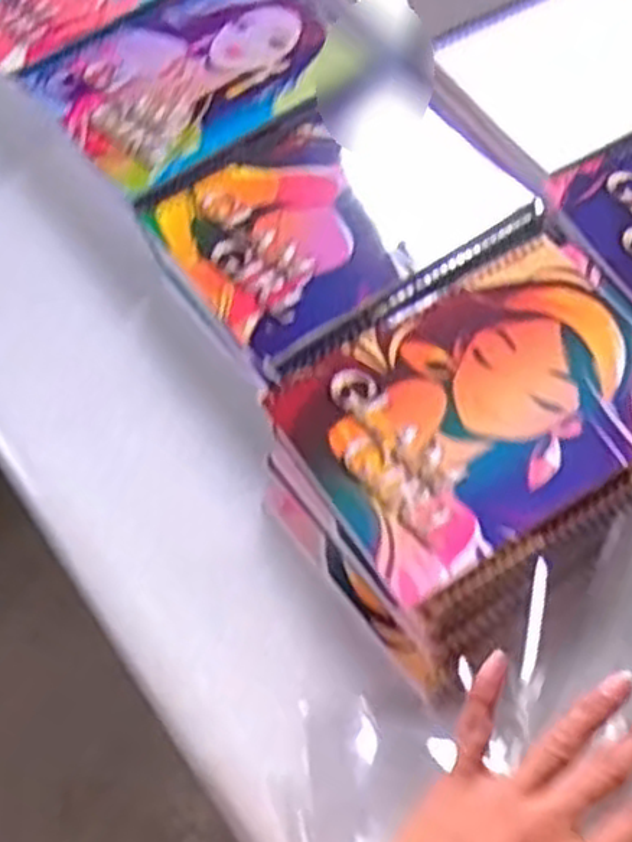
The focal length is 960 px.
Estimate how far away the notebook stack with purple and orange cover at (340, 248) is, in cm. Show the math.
Edges: (197, 306), (470, 145)
Real size ≈ 20.2 cm
Size in the image = √((470 - 197)² + (306 - 145)²) = 317 px
Depth = focal length × real size / size in the image = 960 × 20.2 / 317 = 61.2 cm
